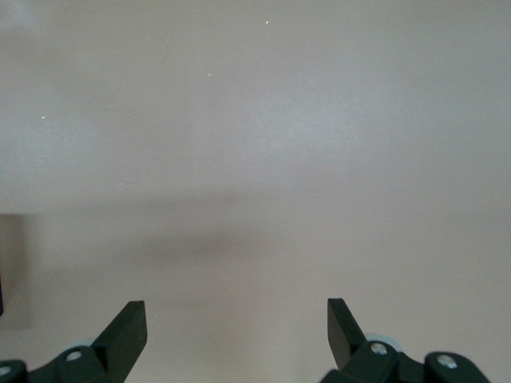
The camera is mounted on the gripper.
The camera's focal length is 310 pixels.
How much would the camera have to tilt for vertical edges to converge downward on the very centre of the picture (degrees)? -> 7°
